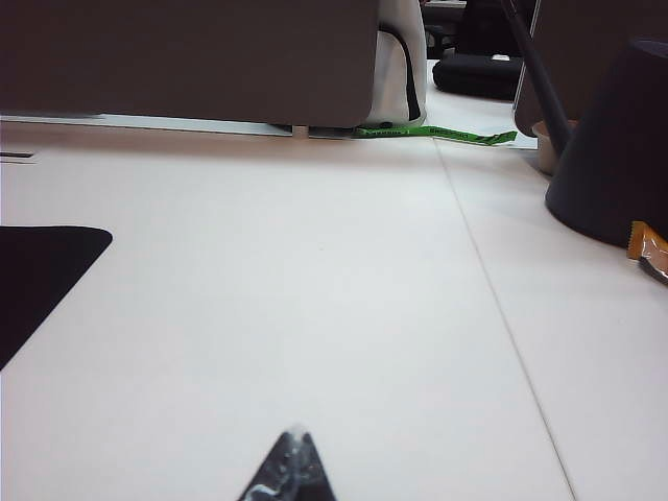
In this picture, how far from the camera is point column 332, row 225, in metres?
~0.472 metres
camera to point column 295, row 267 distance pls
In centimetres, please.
~40.5 centimetres
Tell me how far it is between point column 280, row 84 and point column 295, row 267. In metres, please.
~0.349 metres
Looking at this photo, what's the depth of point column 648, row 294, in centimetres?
~39.3 centimetres
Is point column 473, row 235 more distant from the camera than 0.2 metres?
yes
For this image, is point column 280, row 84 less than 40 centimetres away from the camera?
no
